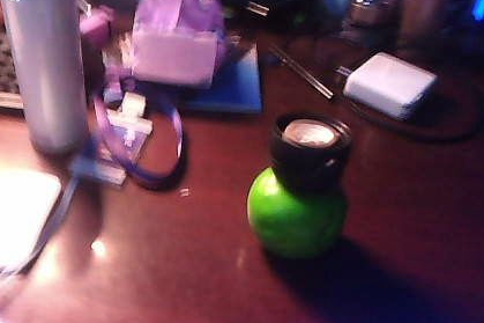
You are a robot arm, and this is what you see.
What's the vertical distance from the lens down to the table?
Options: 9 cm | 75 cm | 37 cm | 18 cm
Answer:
37 cm
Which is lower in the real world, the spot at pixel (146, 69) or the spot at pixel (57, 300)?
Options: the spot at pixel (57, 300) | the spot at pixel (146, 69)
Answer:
the spot at pixel (57, 300)
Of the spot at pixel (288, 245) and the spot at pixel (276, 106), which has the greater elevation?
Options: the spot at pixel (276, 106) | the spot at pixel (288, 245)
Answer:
the spot at pixel (288, 245)
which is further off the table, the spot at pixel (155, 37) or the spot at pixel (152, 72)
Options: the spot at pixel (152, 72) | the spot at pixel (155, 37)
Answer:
the spot at pixel (155, 37)
